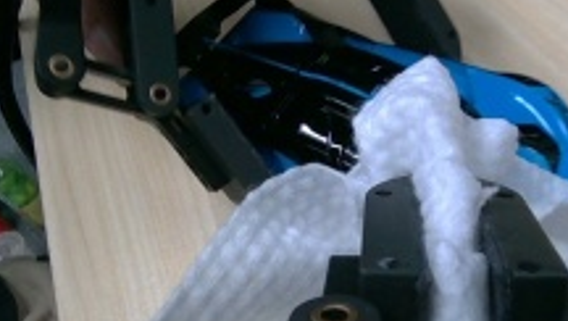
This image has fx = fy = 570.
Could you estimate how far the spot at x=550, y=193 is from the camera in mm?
~109 millimetres
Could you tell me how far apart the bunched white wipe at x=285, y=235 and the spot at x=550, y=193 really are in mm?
~56 millimetres
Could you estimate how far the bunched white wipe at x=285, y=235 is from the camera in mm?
~96 millimetres
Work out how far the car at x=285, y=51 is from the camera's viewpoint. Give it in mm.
~181 millimetres
